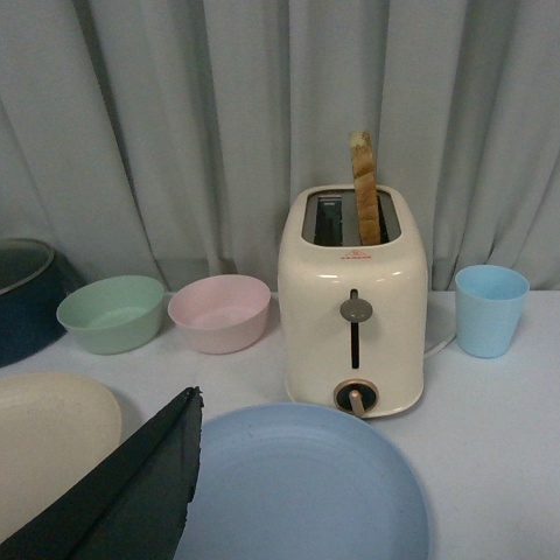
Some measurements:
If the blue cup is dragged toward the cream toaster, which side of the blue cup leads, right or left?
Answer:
Left
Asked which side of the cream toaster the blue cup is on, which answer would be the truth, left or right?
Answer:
Right
